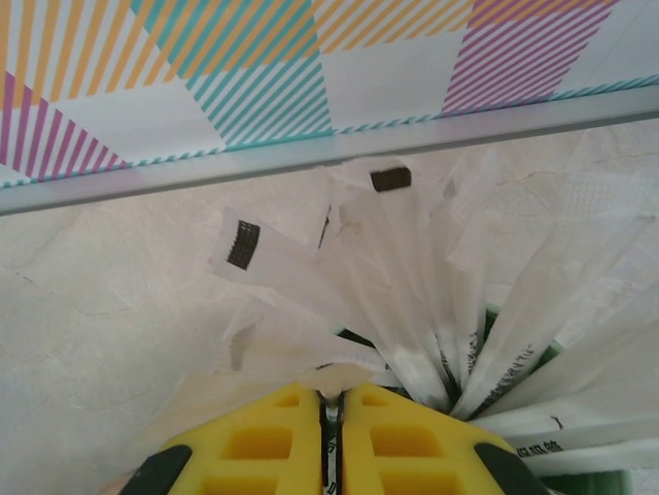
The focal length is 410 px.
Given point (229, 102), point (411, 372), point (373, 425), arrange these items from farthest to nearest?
1. point (229, 102)
2. point (411, 372)
3. point (373, 425)

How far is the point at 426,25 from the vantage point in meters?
0.230

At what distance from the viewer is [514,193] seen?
0.960 feet

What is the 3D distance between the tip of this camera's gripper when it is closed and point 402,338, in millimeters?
24

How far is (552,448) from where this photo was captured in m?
0.122

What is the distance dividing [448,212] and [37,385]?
337 mm

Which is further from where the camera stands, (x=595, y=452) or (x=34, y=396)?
(x=34, y=396)

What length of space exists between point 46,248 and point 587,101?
44.3cm

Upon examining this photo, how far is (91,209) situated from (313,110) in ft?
0.636

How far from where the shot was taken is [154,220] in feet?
1.033

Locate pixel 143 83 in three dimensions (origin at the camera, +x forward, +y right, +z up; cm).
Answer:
(24.7, -11.1, 10.2)

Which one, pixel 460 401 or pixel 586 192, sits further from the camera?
pixel 460 401

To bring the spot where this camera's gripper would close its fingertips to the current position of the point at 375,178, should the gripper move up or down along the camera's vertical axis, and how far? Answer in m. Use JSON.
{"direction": "up", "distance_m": 0.048}

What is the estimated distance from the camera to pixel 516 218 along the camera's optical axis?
0.947 feet

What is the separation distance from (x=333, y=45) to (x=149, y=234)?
19.3cm

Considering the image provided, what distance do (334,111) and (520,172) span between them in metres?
0.145

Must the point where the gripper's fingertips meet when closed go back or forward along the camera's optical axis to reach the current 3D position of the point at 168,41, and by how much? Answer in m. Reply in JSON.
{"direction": "forward", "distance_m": 0.125}

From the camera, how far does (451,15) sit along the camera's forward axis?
226 millimetres

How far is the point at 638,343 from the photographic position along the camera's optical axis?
89 millimetres

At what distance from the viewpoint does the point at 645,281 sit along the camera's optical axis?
0.272 metres

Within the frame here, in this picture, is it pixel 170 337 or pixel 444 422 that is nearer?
pixel 444 422

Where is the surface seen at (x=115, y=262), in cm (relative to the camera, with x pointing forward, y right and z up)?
(31.0, -16.1, -1.0)

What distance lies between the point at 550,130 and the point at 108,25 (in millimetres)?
305

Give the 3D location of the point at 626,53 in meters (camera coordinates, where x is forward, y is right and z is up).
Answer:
(0.279, 0.210, 0.136)

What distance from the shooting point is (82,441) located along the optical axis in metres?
0.283

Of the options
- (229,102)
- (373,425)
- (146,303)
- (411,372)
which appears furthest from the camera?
(146,303)

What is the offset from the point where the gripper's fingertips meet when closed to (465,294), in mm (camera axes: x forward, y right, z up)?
(3, 32, 24)
